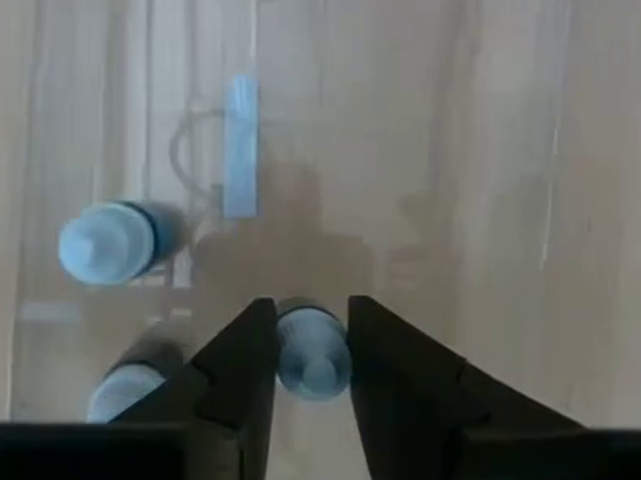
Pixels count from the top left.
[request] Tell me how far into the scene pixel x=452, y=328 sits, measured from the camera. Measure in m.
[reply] 0.156 metres
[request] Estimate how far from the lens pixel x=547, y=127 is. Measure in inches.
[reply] 6.2 inches
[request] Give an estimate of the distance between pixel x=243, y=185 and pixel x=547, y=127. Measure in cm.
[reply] 8.9 centimetres
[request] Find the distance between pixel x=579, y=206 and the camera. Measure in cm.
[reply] 15.9 centimetres
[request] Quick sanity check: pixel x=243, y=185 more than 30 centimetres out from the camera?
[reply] No
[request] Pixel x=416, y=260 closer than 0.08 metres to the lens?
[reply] No
